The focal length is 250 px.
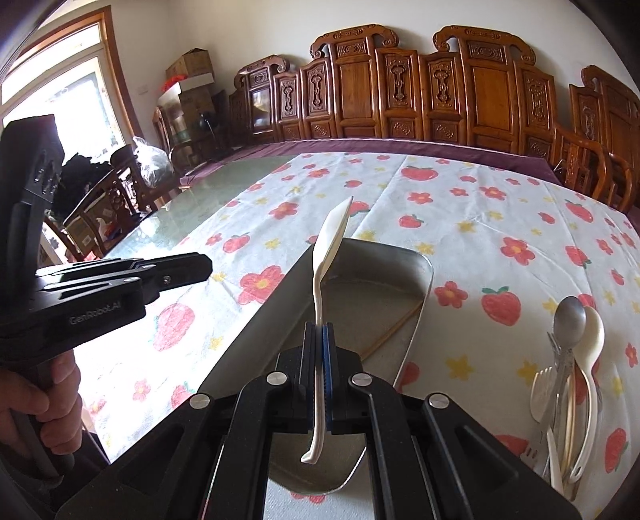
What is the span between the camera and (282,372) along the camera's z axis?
8.6 centimetres

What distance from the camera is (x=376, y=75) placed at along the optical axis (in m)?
0.938

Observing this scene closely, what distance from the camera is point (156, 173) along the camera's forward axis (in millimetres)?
1383

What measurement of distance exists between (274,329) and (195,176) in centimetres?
139.4

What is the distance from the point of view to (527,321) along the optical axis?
0.179m

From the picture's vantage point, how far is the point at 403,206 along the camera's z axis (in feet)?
1.207

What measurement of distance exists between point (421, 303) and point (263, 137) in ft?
5.478

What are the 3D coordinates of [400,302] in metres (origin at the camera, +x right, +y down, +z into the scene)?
(0.081, 0.032, 0.235)

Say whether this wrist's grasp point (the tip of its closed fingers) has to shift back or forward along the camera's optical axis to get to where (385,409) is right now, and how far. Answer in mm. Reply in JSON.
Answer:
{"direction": "back", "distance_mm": 66}

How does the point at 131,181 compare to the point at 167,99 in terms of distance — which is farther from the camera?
the point at 167,99

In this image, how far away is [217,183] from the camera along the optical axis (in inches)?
27.23

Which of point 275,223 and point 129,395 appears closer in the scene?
point 129,395

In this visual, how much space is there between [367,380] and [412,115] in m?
1.265

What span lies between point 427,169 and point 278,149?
1.040m

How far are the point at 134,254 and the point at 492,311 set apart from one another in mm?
684

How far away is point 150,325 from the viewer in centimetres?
28.5

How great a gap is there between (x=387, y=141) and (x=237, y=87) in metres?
1.254

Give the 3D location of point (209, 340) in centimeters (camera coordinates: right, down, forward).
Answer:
(-12.3, 7.9, 25.0)

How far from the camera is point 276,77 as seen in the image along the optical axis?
1.221 meters

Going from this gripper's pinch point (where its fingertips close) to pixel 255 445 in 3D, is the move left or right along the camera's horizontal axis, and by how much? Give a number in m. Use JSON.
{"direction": "left", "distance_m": 0.018}

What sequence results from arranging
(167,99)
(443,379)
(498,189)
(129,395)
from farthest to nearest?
(167,99), (498,189), (129,395), (443,379)

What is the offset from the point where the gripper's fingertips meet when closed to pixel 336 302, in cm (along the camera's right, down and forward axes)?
(1.7, -0.3, 12.5)

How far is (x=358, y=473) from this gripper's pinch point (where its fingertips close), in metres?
0.113

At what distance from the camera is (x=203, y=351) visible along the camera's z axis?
24.0 cm

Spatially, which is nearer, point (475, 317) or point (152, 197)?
point (475, 317)

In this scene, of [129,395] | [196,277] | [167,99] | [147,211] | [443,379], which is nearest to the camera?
[196,277]

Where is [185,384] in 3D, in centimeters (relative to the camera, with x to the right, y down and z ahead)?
(-13.9, 12.0, 21.0)
